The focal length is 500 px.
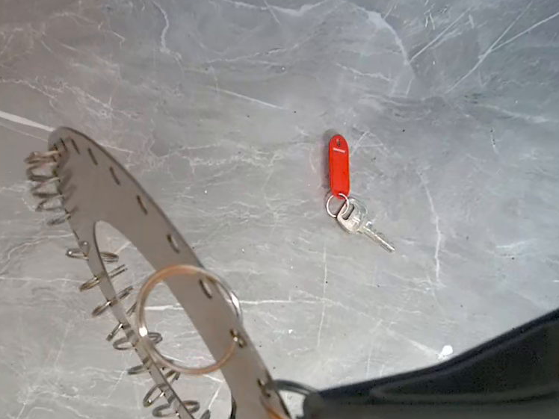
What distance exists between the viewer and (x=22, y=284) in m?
0.356

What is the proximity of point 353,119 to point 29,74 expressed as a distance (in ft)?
0.853

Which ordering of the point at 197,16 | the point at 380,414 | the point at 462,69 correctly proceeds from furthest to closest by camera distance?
the point at 462,69 → the point at 197,16 → the point at 380,414

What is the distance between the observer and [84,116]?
39.0 centimetres

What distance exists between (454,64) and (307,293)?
221mm

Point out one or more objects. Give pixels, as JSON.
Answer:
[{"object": "keyring", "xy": [137, 219]}]

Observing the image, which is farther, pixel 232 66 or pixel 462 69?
pixel 462 69

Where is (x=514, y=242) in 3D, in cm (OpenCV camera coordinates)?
(19.0, 2.9, 44.5)

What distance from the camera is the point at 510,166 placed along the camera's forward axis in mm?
457

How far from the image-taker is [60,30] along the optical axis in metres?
0.399

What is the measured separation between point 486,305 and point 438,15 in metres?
0.231

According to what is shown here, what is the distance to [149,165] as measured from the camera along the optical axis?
1.290 feet

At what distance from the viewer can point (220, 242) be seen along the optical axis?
39.3 centimetres

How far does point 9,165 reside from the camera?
37.1 cm

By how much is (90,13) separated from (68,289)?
0.676ft

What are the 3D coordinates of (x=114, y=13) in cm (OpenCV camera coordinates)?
(-13.5, -14.4, 41.1)

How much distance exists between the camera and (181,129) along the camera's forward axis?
40.4cm
